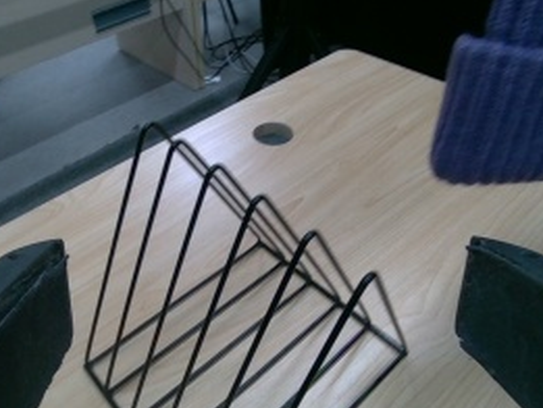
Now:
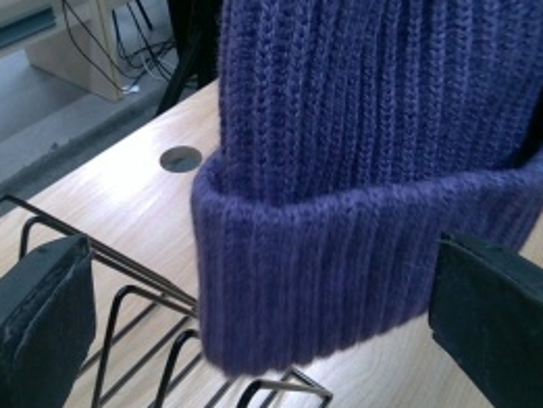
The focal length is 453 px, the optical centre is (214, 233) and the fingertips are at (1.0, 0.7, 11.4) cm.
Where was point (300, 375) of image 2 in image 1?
[378, 332]
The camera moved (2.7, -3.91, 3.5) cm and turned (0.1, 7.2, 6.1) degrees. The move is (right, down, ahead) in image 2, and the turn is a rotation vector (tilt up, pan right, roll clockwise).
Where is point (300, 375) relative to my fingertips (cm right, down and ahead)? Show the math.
Same point in image 1: (378, 332)
Lens distortion: small
Corrected for the turn = (378, 332) rotated by (-0.1, -7.2, -6.1) degrees = (325, 315)
Shift in y = 315 - 375 = -60 px
Pixels from centre = 315 - 233 = 82 px
Depth = (focal length · move down - pixels from centre · move ahead) / shift = (453 · (-3.91) - 82 · 3.5) / (-60) = (-1771.23 - 287) / (-60) = -2058.23 / (-60) = 34.3 cm
Right of the camera = (x - centre x) · depth / focal length = (300 - 214) · 34.3 / 453 = 6.5 cm
Down from the camera = (y - centre y) · depth / focal length = (375 - 233) · 34.3 / 453 = 10.8 cm
From the fingertips = (right, down, depth) - fingertips = (6.5, 10.8, 34.3) - (1.0, 0.7, 11.4) = (5.5, 10.1, 22.9) cm
Between the fingers? no
